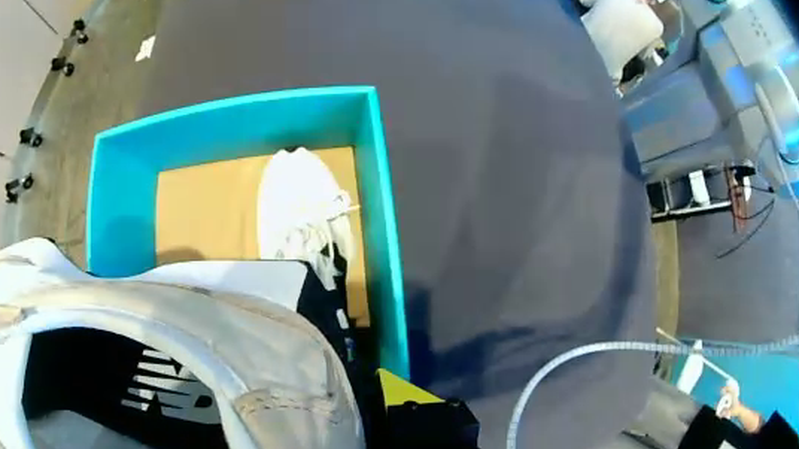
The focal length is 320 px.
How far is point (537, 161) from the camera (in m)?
0.434
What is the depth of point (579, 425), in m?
0.411
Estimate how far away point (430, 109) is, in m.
0.421
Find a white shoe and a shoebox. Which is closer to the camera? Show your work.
White shoe: at (304, 209), depth: about 30.7 cm
Shoebox: at (175, 175), depth: about 37.2 cm
Comparison: 30.7 < 37.2
Closer to the camera: white shoe
